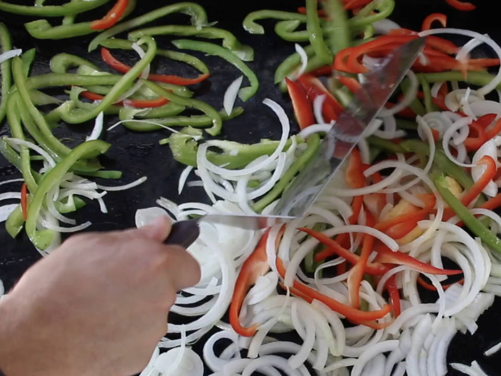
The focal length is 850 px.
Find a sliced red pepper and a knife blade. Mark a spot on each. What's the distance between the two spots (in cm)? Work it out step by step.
Sliced red pepper: at (336, 304), depth ≈ 53.0 cm
Knife blade: at (325, 152), depth ≈ 54.2 cm
Gap in the image plane ≈ 9.6 cm
Depth gap = 54.2 − 53.0 = 1.2 cm
Straight-line distance = √(gap in the image plane² + depth gap²) = √(9.6² + 1.2²) = 9.7 cm
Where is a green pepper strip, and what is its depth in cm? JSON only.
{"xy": [199, 32], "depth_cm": 62.7}
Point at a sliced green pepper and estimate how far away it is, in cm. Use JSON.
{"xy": [152, 16], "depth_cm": 63.1}
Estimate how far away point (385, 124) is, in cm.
58.7
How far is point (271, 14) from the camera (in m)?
0.63
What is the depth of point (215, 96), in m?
0.61
